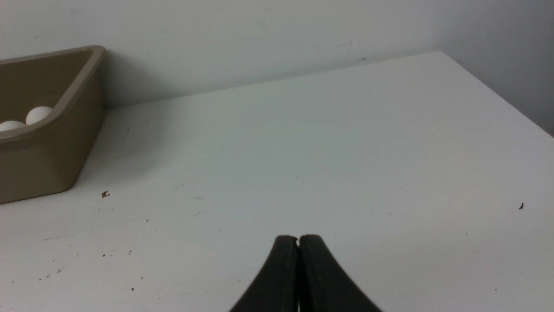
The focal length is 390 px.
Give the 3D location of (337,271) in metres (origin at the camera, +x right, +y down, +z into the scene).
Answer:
(0.012, 0.025, 0.092)

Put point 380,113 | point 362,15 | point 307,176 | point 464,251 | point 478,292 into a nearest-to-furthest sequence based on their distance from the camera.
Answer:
1. point 478,292
2. point 464,251
3. point 307,176
4. point 380,113
5. point 362,15

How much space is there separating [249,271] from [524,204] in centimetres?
23.0

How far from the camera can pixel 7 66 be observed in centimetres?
51.2

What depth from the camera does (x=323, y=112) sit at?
0.493m

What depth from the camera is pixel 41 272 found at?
0.335 metres

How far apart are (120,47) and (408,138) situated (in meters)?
0.395

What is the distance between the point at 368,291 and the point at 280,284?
0.690 feet

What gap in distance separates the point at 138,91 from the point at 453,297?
48.8cm

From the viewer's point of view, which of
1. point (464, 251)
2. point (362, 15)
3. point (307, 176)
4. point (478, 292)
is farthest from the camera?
point (362, 15)

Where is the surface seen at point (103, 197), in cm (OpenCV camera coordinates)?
(-18.8, 3.6, 40.8)

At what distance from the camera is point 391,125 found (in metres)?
0.446

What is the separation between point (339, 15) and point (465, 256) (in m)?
0.384

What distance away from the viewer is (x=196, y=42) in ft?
1.784

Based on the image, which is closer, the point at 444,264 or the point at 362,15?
the point at 444,264

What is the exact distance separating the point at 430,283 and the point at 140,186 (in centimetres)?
29.6

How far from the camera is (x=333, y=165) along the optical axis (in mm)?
401

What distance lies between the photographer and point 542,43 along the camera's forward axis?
61.7 centimetres

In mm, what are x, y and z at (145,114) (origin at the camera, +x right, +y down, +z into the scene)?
(-196, -68, 551)

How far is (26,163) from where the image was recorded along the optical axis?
381mm

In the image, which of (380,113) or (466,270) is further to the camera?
(380,113)

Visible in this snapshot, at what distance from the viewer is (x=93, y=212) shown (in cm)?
39.0

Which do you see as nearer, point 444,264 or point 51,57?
point 444,264
